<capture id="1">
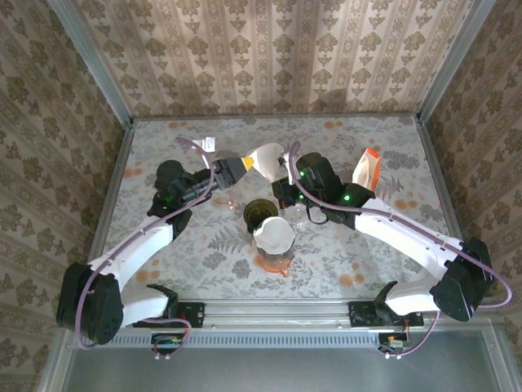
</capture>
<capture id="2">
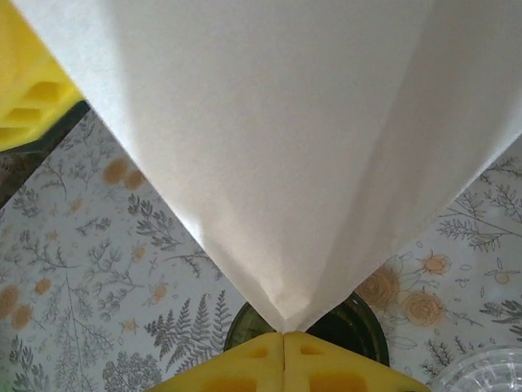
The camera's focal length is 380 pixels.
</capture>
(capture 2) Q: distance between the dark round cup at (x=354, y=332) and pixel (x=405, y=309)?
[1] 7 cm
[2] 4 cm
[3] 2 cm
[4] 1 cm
1

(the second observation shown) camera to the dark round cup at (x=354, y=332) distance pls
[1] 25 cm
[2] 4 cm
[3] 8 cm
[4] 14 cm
1

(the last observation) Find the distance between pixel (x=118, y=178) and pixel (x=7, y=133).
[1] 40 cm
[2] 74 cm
1

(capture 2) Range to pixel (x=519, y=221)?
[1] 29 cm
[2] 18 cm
1

